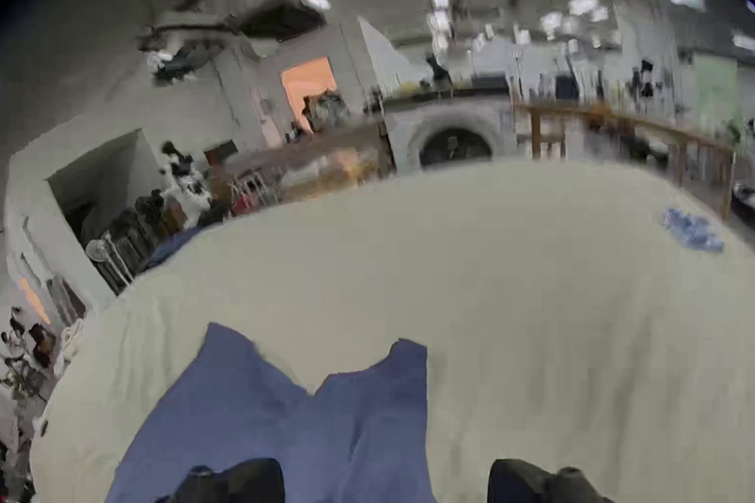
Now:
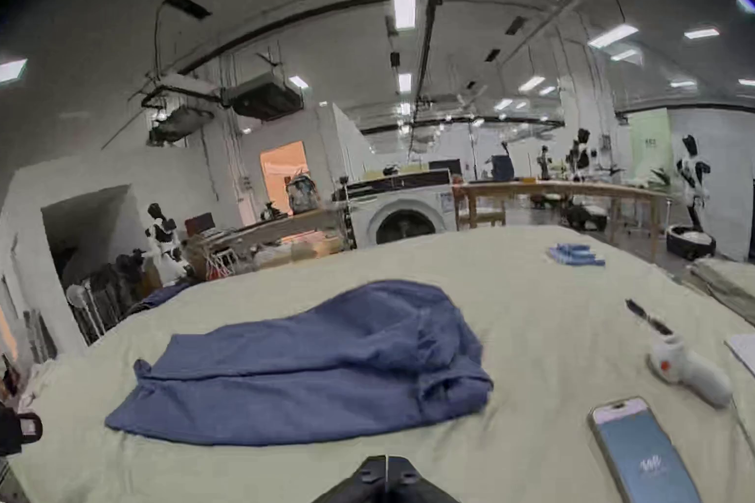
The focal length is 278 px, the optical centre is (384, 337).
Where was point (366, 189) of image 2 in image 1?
[404, 103]
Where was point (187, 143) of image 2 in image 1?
[198, 75]
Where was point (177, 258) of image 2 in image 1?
[198, 191]
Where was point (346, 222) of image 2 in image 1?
[383, 138]
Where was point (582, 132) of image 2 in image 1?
[644, 63]
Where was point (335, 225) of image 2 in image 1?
[369, 142]
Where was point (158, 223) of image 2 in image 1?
[174, 160]
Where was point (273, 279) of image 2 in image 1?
[290, 224]
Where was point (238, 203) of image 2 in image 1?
[261, 125]
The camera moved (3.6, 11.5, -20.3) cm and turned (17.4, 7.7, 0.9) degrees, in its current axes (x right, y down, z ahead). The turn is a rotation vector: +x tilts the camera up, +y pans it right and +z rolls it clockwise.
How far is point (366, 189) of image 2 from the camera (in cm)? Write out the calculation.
In image 1: (404, 103)
Lens distortion: too large to triangulate
Depth ≈ 141.3 cm
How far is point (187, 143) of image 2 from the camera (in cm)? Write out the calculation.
In image 1: (198, 75)
Lens distortion: too large to triangulate
Depth ≈ 431.9 cm
